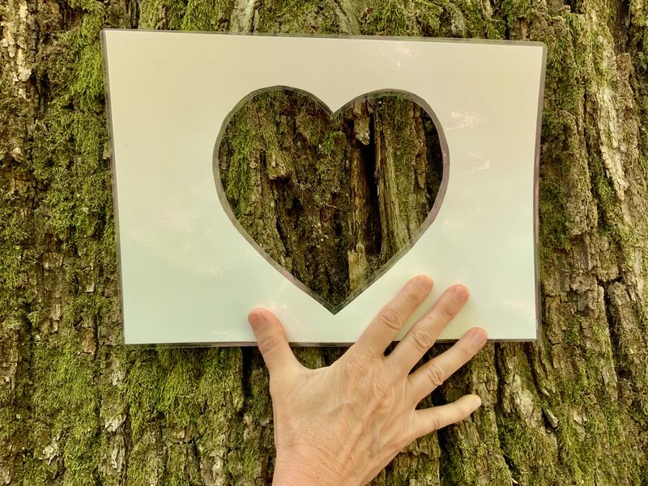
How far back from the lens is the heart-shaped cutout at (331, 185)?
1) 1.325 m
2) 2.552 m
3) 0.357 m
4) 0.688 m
3)
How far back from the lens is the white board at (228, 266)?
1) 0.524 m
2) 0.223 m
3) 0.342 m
3)
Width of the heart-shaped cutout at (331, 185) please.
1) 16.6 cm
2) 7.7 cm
1)
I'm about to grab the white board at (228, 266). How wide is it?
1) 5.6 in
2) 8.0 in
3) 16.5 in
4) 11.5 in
4)
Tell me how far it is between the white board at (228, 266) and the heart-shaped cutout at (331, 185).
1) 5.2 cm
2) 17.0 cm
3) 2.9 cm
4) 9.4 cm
4)
